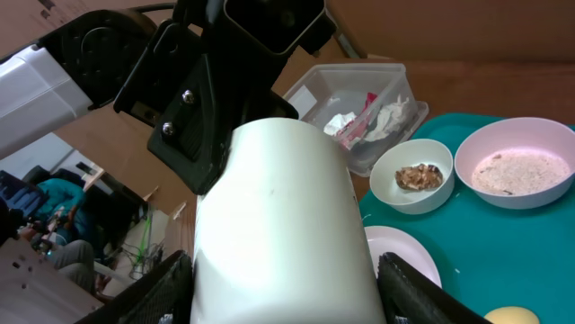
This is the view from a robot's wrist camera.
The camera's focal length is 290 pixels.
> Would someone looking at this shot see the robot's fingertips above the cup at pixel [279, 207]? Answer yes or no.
No.
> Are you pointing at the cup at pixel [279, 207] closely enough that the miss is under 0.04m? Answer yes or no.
Yes
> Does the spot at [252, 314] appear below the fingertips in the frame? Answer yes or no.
Yes.
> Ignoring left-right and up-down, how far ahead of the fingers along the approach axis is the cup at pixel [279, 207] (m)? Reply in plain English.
Approximately 0.006m.
